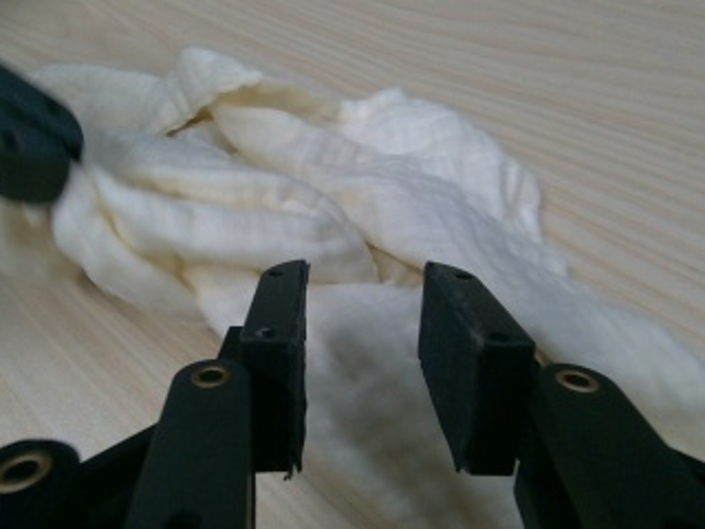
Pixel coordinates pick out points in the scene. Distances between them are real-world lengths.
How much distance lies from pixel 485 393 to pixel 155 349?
0.118 m

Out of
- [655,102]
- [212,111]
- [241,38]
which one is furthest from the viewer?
[241,38]

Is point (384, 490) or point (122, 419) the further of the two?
point (122, 419)

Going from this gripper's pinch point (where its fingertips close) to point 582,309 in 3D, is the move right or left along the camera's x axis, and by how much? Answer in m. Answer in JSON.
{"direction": "right", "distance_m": 0.049}

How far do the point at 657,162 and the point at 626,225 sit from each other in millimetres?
36

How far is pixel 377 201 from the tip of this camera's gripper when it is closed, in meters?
0.038

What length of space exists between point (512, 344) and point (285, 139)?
0.130 meters

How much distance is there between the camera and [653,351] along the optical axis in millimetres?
101

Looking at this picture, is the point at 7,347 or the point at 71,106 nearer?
the point at 7,347

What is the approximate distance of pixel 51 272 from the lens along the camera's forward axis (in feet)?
0.533

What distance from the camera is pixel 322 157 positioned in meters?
0.170

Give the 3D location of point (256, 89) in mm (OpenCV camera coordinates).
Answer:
(-37, -67, 180)

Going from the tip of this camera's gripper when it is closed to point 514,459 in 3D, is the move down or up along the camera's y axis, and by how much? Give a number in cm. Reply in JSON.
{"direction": "down", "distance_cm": 2.2}

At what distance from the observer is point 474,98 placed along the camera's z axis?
212mm

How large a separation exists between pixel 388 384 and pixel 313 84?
16.6cm

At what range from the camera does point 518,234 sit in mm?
160

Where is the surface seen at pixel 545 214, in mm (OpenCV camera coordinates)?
(68, -18, 176)

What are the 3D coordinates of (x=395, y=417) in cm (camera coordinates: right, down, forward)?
(0.9, 3.2, 10.1)

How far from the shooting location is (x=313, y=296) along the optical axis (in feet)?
0.355

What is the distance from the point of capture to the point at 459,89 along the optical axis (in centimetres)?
21.6

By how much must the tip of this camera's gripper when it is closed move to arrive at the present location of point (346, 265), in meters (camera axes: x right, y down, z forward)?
(-0.002, -0.006, 0.004)

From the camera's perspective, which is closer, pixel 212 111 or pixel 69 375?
pixel 69 375

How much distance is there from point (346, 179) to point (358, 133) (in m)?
0.047

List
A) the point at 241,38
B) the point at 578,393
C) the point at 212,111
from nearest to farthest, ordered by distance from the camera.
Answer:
1. the point at 578,393
2. the point at 212,111
3. the point at 241,38

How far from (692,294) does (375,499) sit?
12.0 centimetres

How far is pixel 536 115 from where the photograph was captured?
0.204 meters

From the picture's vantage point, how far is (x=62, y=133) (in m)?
0.109
